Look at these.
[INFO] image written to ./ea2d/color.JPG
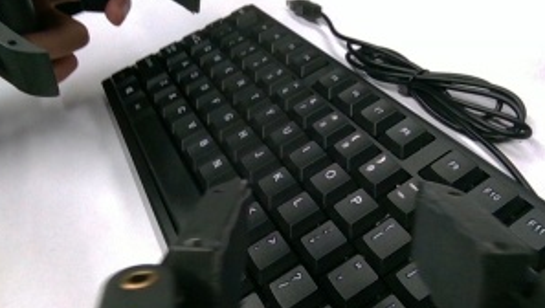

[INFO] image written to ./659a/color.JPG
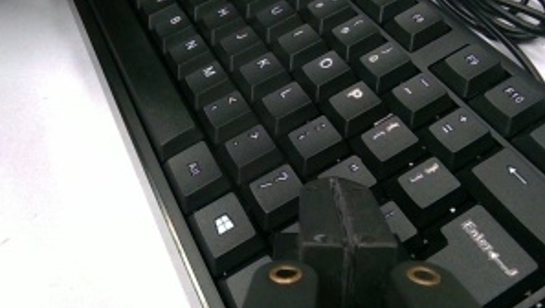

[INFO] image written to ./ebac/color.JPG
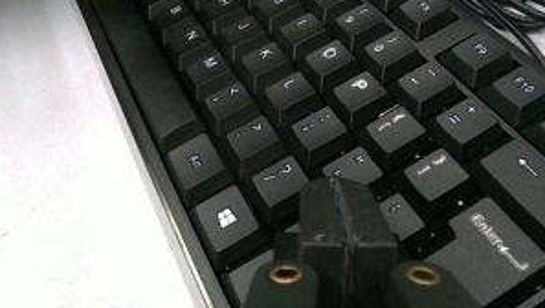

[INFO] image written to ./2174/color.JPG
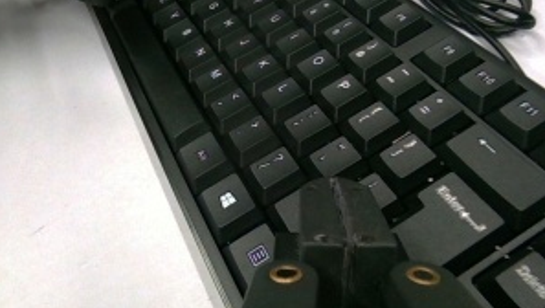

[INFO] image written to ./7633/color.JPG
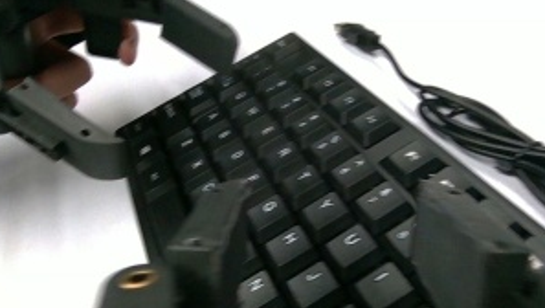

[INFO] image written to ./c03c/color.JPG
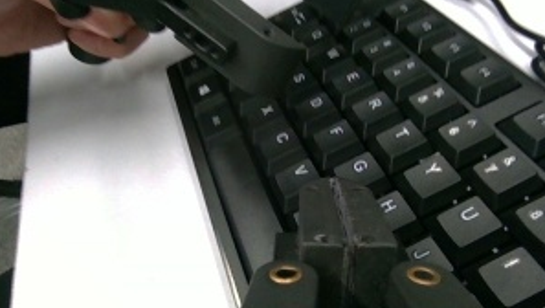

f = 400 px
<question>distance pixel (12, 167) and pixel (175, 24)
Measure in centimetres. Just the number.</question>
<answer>141.1</answer>
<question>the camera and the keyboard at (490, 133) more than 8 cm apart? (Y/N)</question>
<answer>Y</answer>
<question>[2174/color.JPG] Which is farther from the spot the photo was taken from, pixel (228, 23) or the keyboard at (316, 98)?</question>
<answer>pixel (228, 23)</answer>
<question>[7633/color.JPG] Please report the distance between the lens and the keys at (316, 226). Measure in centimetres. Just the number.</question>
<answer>14.7</answer>
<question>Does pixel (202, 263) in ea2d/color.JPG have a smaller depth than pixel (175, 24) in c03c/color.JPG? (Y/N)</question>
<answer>Y</answer>
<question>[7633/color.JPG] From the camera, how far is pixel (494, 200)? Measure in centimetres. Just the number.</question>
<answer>13.2</answer>
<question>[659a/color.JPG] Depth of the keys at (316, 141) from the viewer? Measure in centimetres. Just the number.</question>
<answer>12.8</answer>
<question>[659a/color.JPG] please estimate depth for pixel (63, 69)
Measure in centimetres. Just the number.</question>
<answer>20.2</answer>
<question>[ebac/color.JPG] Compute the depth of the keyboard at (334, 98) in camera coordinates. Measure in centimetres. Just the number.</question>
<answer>13.3</answer>
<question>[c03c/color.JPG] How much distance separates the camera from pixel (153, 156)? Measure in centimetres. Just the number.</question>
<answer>19.7</answer>
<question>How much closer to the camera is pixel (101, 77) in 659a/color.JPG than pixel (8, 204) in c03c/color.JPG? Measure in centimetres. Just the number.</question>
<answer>97.6</answer>
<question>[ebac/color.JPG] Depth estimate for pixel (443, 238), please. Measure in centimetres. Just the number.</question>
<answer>10.2</answer>
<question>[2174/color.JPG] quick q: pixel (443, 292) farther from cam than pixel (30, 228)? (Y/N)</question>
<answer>N</answer>
